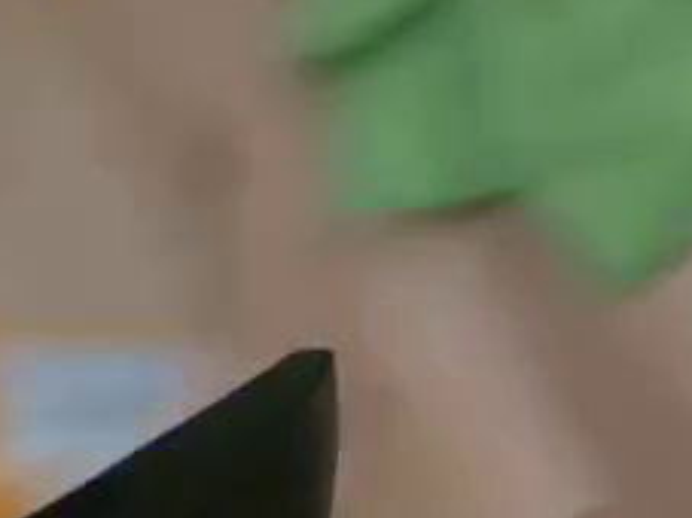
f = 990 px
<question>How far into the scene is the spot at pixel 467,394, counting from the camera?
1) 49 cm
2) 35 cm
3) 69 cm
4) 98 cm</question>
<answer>2</answer>
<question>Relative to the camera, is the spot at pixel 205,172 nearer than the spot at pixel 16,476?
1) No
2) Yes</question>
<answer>1</answer>
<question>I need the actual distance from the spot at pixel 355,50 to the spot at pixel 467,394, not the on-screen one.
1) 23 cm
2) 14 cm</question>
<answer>2</answer>
